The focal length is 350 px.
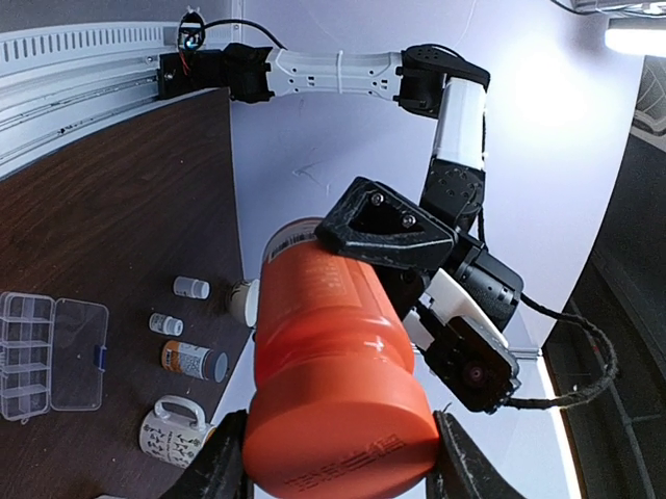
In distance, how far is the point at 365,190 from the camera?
0.603 ft

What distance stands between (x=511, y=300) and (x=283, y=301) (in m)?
0.21

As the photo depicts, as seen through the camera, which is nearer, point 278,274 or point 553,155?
point 278,274

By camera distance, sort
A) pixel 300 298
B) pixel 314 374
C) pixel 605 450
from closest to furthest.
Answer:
pixel 314 374
pixel 300 298
pixel 605 450

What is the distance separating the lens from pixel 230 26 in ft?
1.97

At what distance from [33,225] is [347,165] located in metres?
0.63

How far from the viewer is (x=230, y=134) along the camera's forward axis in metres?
0.71

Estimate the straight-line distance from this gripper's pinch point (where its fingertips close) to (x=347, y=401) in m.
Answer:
0.03

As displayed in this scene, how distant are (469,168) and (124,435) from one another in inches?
23.18

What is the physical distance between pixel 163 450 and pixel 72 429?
6.68 inches

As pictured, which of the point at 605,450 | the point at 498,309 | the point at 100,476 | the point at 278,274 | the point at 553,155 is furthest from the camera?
the point at 605,450

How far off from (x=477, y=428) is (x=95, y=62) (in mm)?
1087

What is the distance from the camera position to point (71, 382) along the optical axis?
0.31 meters

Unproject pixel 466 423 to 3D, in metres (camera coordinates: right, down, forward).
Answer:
(0.348, 0.478, 0.831)

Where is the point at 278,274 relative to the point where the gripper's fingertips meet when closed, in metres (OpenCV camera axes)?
(-0.024, -0.044, 0.037)

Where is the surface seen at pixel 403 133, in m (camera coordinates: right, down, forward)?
(0.140, -0.244, 0.726)

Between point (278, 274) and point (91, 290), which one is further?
point (91, 290)

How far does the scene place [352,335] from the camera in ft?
0.32

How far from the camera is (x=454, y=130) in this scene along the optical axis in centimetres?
35.9

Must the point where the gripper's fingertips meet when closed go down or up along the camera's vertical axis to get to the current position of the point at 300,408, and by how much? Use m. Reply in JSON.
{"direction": "up", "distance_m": 0.019}

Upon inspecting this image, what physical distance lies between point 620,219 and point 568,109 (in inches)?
104.21

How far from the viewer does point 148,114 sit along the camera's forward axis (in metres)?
0.43

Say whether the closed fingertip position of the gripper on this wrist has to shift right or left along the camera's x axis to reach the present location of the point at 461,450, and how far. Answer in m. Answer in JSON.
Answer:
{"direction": "right", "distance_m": 0.027}

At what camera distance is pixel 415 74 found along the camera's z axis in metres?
0.44

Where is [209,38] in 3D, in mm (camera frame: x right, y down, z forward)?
(-232, -376, 533)

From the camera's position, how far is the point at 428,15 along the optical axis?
57.8cm

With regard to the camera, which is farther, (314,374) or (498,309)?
(498,309)
